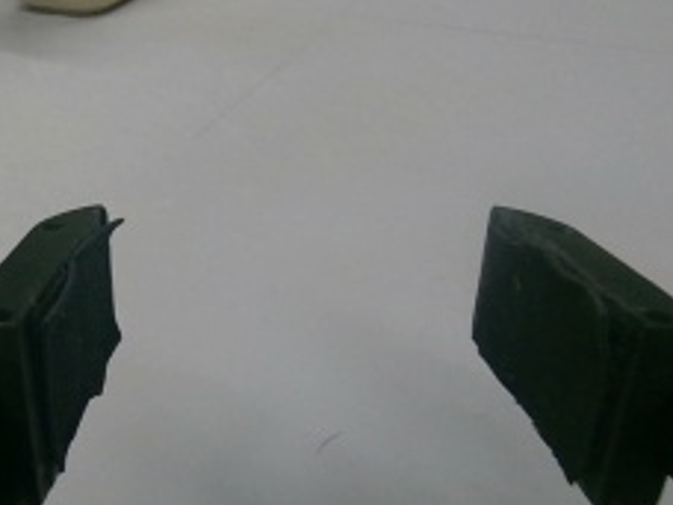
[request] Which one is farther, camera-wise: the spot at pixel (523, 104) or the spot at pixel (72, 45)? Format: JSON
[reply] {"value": "spot at pixel (72, 45)"}
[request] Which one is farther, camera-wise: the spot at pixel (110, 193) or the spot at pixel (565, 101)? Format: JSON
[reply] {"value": "spot at pixel (565, 101)"}
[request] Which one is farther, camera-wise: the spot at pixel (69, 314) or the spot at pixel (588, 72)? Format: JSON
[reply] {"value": "spot at pixel (588, 72)"}
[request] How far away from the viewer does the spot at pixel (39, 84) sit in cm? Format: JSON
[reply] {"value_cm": 29.2}
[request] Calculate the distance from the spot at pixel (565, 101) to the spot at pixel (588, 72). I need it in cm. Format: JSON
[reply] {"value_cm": 2.9}
